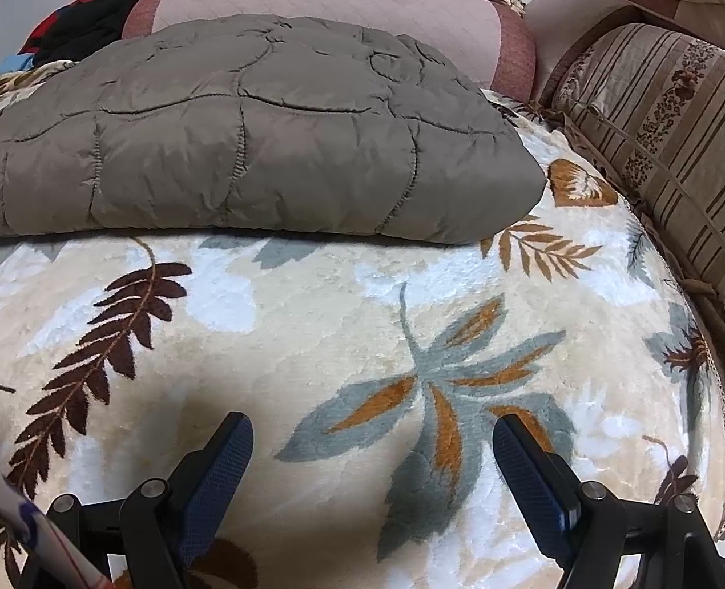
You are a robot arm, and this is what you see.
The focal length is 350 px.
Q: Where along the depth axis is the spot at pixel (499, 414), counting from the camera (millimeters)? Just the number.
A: 168
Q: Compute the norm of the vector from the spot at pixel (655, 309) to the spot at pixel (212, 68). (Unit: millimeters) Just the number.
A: 411
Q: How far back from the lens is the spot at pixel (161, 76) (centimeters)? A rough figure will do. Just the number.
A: 17
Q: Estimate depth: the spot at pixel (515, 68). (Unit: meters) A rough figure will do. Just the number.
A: 0.52
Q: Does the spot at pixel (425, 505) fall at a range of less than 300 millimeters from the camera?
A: Yep.
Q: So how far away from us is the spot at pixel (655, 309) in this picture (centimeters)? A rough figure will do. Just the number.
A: 25
